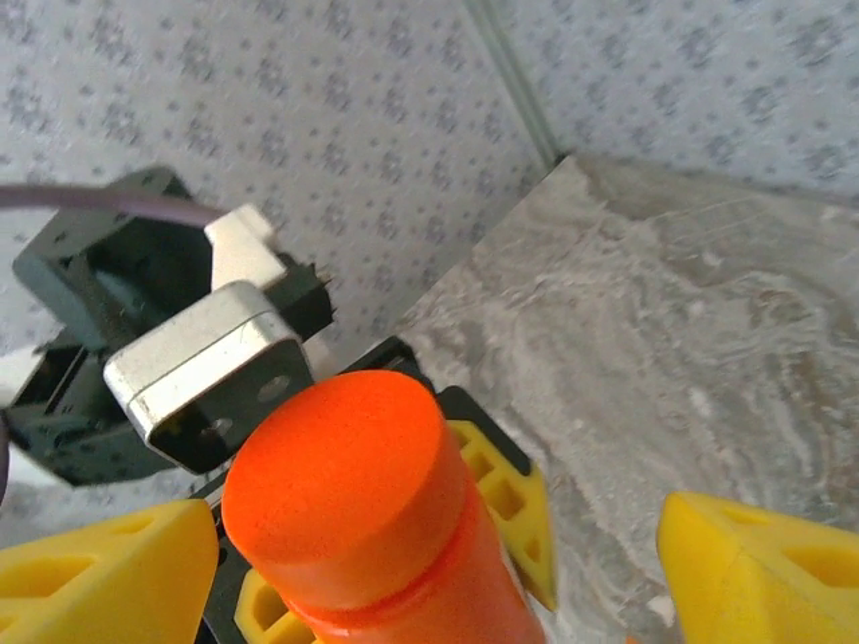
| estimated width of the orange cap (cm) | 4.3 |
